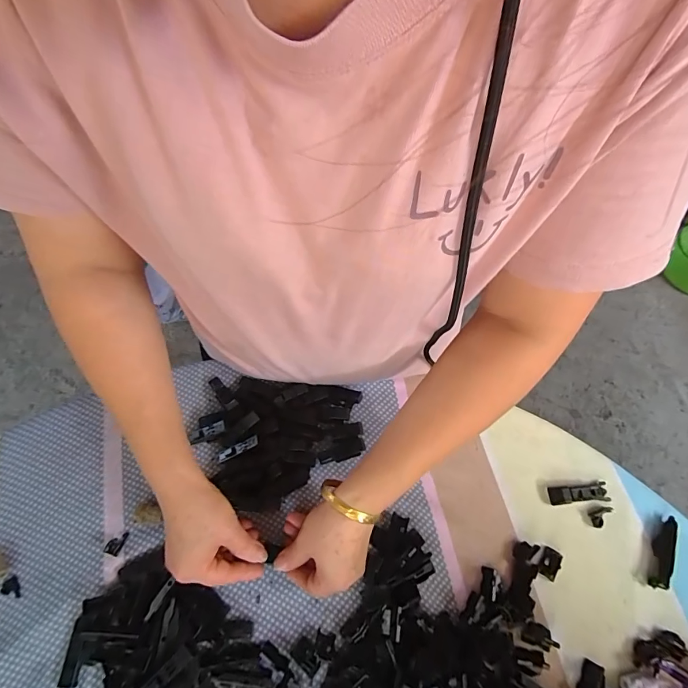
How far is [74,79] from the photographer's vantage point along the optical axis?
0.570ft

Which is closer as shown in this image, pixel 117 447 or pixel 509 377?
pixel 509 377

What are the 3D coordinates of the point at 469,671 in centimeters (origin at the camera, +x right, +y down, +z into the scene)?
(10.9, 28.4, 35.1)

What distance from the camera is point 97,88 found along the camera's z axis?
0.571 ft

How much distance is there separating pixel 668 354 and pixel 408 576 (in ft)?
5.223

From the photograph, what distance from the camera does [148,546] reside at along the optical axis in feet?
1.304

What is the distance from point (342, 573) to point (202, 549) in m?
0.118

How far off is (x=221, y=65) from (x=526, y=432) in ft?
1.486

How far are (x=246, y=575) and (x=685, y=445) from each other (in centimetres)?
157.9

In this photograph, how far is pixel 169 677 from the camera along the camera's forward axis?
0.343m

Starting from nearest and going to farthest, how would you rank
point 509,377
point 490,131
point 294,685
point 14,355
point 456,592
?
point 490,131 < point 509,377 < point 294,685 < point 456,592 < point 14,355

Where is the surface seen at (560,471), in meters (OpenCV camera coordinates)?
(0.246, 0.144, 0.457)

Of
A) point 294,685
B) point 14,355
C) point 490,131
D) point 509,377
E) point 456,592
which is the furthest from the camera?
point 14,355

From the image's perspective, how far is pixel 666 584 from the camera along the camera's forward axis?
40.3 cm

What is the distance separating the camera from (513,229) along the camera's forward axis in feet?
0.737

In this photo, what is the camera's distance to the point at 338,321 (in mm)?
275

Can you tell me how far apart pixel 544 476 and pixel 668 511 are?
0.135 meters

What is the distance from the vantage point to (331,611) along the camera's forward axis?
385mm

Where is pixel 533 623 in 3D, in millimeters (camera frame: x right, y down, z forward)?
(179, 264, 382)

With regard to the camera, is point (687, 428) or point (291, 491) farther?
point (687, 428)

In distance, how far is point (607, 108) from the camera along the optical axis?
0.542 ft

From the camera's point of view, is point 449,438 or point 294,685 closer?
point 449,438

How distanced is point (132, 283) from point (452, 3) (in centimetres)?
29.7
